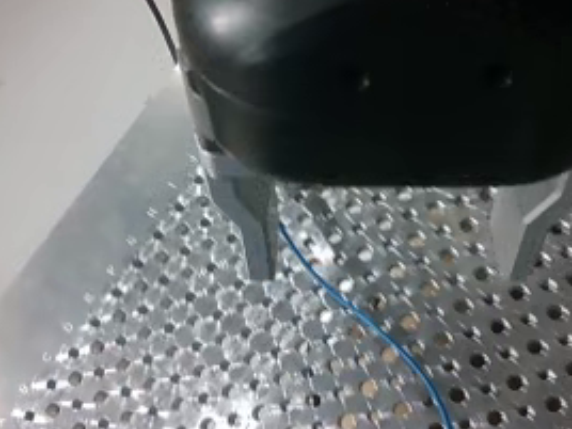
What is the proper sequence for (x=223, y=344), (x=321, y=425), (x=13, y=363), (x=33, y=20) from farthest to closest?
(x=33, y=20) → (x=13, y=363) → (x=223, y=344) → (x=321, y=425)

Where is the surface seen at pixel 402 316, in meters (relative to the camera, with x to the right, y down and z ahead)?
(0.060, 0.053, 0.327)

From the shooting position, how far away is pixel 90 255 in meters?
0.388

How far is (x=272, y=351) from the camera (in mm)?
339

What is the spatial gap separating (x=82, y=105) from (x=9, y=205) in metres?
0.235

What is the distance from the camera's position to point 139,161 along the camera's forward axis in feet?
1.322

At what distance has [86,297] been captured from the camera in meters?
0.379

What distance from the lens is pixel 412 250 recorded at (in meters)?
0.337

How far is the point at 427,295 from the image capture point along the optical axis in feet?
1.073

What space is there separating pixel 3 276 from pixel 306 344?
1028mm

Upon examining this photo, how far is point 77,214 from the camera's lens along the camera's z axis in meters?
0.401

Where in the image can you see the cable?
(361, 316)

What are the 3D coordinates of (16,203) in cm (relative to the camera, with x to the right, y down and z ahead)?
(-50.6, -1.9, 127.3)

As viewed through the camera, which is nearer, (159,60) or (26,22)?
(159,60)

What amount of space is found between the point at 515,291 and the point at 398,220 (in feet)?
0.233

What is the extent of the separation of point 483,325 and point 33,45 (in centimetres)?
131.4

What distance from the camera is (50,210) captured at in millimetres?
1246

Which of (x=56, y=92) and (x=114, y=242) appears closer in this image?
(x=114, y=242)
